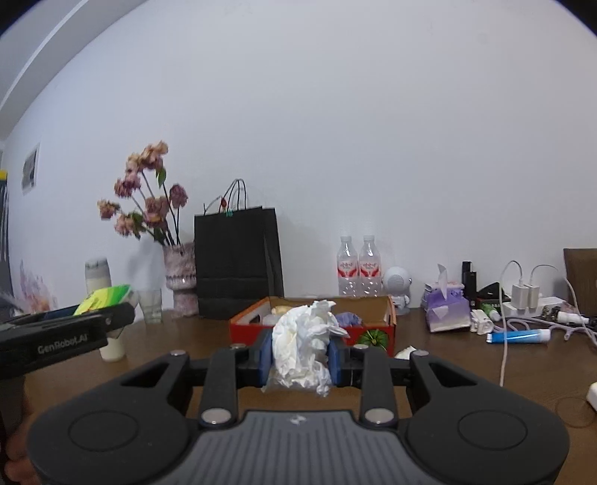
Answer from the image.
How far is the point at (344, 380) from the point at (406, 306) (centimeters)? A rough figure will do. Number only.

74

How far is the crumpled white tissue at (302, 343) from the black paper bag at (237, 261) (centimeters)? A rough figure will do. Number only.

70

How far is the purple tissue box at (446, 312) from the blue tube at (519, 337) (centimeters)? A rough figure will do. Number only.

18

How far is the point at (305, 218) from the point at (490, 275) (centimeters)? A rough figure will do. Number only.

62

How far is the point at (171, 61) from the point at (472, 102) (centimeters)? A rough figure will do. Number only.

122

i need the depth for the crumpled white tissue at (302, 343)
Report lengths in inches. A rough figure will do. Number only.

5

